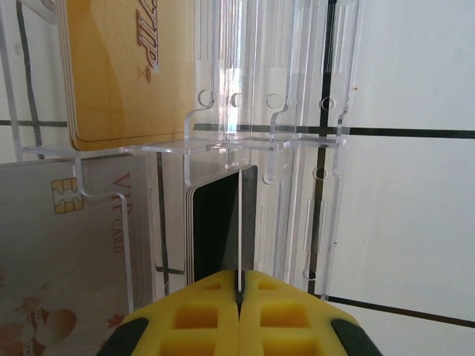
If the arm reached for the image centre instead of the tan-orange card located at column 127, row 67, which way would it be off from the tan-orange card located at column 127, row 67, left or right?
Right
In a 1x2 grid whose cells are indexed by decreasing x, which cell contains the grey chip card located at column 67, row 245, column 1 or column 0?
Column 1
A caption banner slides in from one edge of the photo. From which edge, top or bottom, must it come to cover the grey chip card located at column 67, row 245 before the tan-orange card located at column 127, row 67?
Bottom
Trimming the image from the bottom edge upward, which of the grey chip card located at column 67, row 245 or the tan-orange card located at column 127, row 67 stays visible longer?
The tan-orange card
